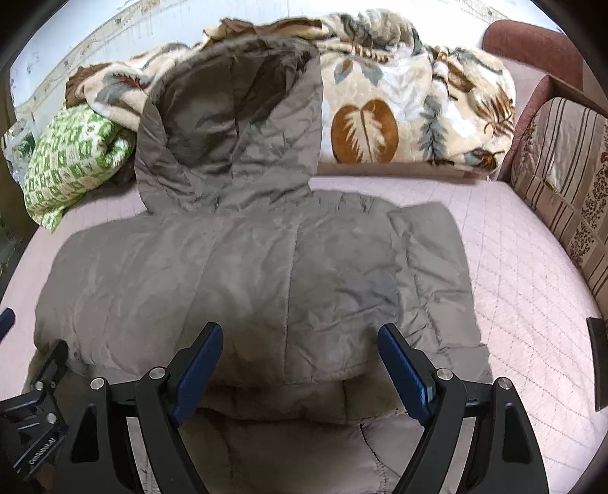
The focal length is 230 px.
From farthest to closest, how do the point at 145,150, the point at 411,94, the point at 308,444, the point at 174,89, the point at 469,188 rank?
the point at 469,188, the point at 411,94, the point at 145,150, the point at 174,89, the point at 308,444

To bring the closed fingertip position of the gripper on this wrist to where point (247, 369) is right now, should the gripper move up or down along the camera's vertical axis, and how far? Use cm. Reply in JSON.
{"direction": "down", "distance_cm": 2.7}

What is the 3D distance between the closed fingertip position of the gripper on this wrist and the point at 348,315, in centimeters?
2.8

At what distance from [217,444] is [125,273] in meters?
0.156

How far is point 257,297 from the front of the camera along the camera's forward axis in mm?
151

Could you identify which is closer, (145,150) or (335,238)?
(335,238)

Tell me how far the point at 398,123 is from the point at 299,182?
0.640 ft

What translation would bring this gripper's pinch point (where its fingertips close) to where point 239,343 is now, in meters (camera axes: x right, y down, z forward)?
(-0.038, 0.014, 0.004)

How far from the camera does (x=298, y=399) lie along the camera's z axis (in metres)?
0.125

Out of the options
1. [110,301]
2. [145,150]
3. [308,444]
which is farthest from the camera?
[145,150]

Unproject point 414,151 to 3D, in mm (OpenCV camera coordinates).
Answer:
(184, -178, 313)

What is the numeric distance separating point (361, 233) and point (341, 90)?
293 millimetres

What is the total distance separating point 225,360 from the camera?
0.421 feet

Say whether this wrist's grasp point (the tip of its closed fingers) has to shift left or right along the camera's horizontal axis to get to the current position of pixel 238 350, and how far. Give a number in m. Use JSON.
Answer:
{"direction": "left", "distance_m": 0.038}

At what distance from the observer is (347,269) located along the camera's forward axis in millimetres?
145

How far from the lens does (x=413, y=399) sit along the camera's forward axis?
0.066 meters

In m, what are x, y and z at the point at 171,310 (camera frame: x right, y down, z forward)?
(-0.093, 0.035, 0.147)

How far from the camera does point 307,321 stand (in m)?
0.133

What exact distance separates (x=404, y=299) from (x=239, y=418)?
0.139 metres

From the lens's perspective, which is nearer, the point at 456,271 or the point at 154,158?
the point at 456,271

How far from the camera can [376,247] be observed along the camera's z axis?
154 millimetres

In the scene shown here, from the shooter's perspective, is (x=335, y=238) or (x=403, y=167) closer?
(x=335, y=238)

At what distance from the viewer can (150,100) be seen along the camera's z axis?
188mm

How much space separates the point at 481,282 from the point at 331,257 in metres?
0.201

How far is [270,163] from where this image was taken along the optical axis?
27.5 centimetres

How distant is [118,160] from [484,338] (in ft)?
2.001

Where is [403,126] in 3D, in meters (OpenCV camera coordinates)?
(0.162, -0.211, 0.293)
